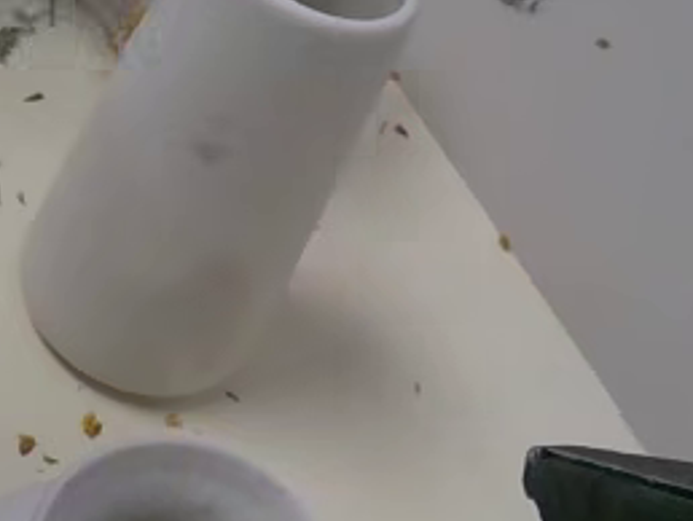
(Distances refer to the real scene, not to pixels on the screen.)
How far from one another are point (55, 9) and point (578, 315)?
24.9 centimetres

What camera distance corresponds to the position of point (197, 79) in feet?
0.853

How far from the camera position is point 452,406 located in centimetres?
39.6

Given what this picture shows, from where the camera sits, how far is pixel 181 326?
1.008ft

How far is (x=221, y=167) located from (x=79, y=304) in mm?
71

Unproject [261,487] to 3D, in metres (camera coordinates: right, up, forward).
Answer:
(-0.014, -0.036, 0.170)

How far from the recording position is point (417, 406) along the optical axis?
0.387 metres

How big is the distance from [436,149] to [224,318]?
208 mm

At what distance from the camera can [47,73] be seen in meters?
0.405

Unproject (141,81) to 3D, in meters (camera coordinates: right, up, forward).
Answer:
(-0.053, 0.046, 0.274)

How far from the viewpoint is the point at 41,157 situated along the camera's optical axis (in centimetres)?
37.8

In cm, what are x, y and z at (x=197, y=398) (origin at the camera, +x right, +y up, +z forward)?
(-4.8, -4.5, 34.4)

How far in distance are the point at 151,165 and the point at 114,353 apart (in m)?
0.067

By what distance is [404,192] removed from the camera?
0.465 meters

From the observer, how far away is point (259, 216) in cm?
28.3

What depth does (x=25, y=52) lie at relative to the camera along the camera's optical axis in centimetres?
40.7

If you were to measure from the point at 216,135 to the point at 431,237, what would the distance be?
202 millimetres
